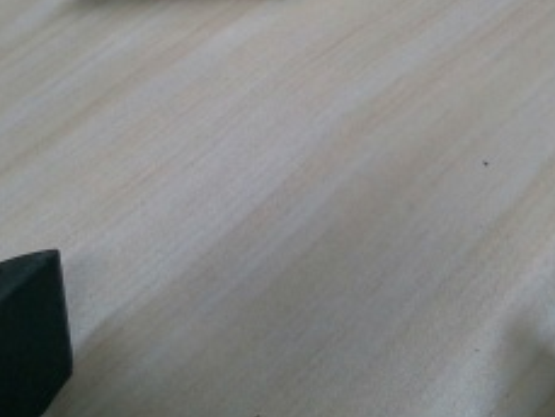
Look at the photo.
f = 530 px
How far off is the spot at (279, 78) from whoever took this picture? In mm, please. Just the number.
131

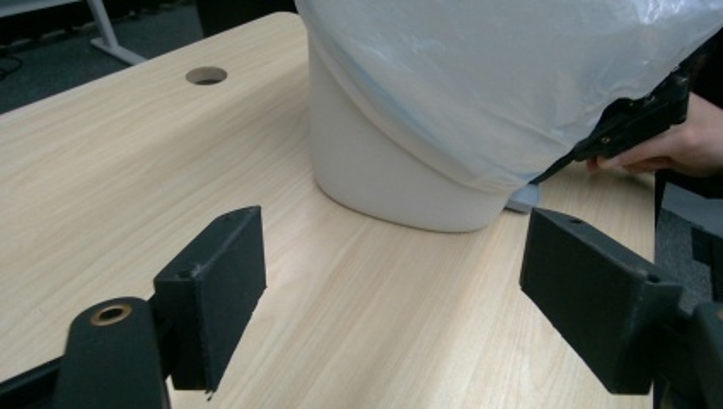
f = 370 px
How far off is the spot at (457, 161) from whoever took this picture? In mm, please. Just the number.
237

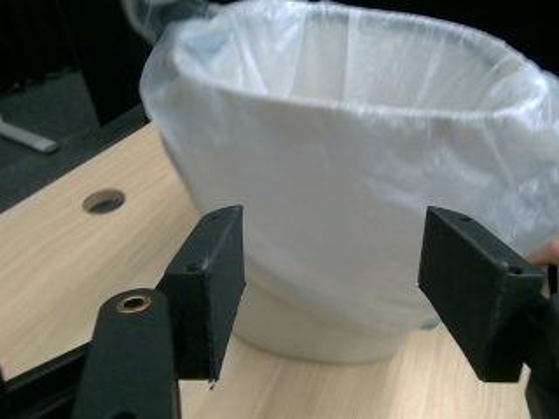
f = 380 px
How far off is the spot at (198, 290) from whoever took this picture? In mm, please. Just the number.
71

